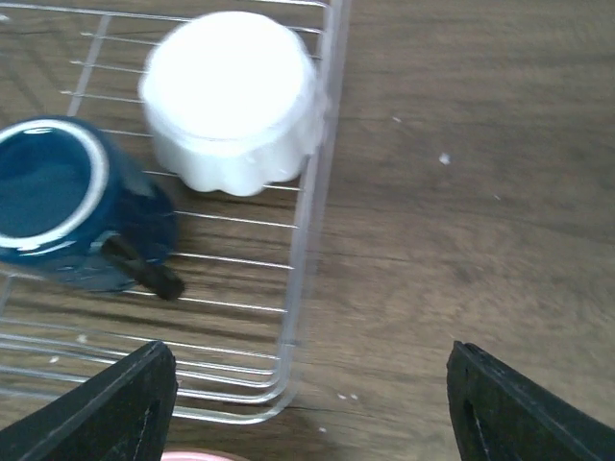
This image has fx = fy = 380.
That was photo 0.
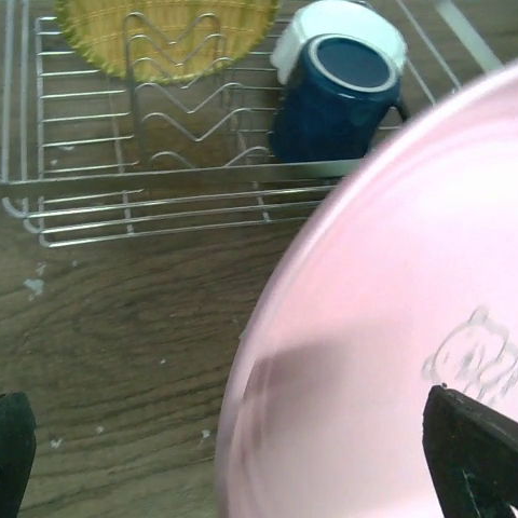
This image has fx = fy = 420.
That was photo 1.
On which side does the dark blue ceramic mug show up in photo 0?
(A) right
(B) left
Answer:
B
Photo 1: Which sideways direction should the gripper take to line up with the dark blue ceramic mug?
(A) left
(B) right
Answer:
B
